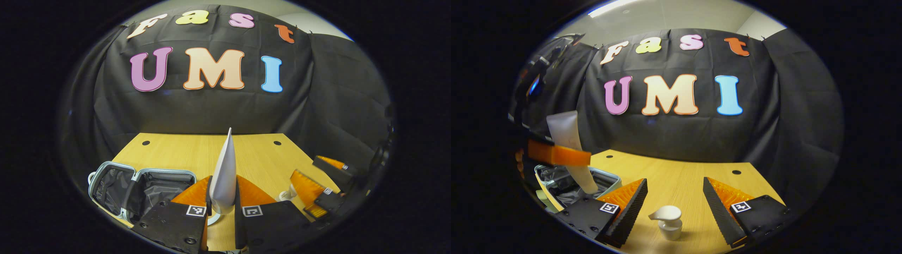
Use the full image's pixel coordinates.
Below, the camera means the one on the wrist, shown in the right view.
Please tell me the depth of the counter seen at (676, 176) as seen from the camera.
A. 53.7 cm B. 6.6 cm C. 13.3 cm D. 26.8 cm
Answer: A. 53.7 cm
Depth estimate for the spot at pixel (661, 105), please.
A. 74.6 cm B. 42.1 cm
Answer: A. 74.6 cm
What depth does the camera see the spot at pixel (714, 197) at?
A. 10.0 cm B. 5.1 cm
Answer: A. 10.0 cm
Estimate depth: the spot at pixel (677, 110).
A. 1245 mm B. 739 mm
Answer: B. 739 mm
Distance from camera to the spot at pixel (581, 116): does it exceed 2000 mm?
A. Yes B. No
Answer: B. No
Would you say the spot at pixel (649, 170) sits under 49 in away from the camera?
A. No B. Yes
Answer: B. Yes
